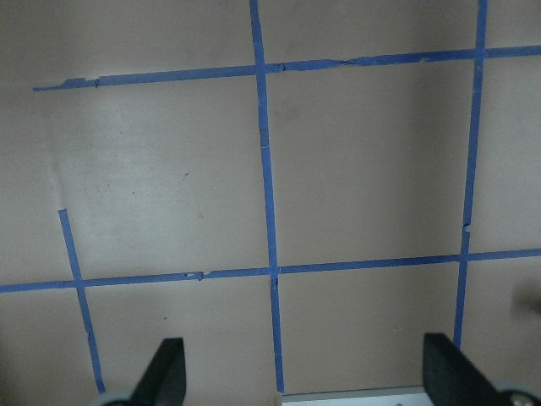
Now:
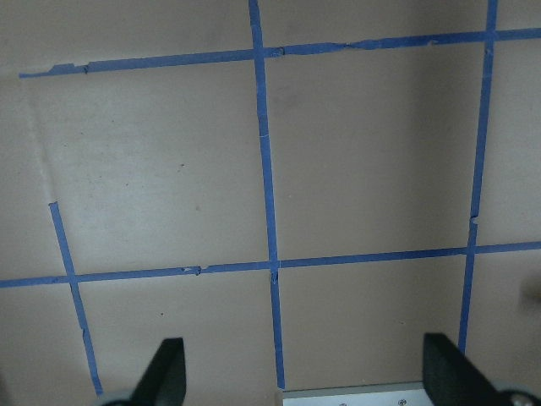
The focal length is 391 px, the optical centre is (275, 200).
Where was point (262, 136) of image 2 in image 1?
[263, 147]
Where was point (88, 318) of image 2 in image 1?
[93, 322]
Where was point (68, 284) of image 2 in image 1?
[74, 289]
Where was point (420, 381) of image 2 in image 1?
[418, 384]
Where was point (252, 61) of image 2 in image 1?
[254, 76]
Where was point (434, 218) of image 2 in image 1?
[428, 226]
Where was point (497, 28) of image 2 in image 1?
[486, 46]
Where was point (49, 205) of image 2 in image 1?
[58, 211]
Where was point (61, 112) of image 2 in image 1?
[72, 124]
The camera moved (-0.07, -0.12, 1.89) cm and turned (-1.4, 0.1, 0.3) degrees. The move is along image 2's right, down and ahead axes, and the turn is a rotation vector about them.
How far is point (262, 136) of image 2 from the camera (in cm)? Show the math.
Same point in image 1: (263, 147)
Lens distortion: small
With the camera's turn undone = (263, 147) rotated by (1.4, -0.1, -0.3) degrees = (262, 137)
Disparity in y = 137 - 136 = 1 px, too small to triangulate
Depth ≈ 42.6 cm
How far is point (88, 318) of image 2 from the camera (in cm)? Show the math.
Same point in image 1: (93, 322)
Lens distortion: small
With the camera's turn undone = (93, 322) rotated by (1.4, -0.1, -0.3) degrees = (94, 313)
Disparity in x = 94 - 88 = 6 px, too small to triangulate
Depth ≈ 49.1 cm
